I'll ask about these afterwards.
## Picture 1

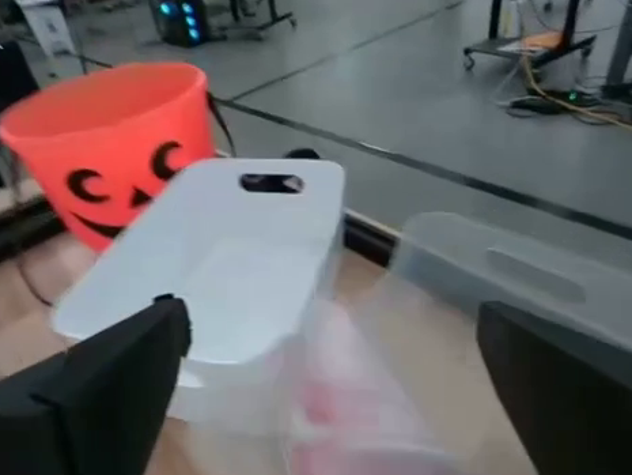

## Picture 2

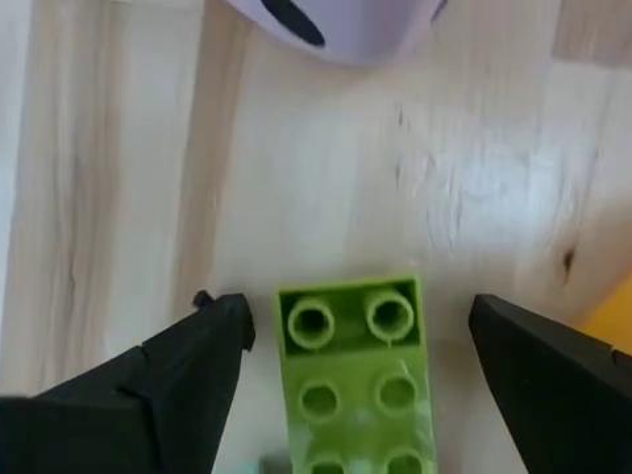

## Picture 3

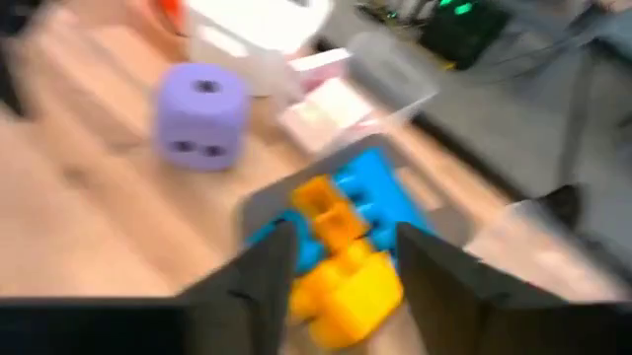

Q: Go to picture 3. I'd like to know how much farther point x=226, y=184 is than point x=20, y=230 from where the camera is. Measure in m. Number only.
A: 0.09
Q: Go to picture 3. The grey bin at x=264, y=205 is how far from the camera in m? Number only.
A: 0.34
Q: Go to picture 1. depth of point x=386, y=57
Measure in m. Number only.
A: 3.30
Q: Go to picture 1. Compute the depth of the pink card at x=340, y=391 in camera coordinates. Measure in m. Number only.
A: 0.28
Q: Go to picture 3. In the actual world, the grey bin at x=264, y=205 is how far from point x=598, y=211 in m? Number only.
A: 2.60
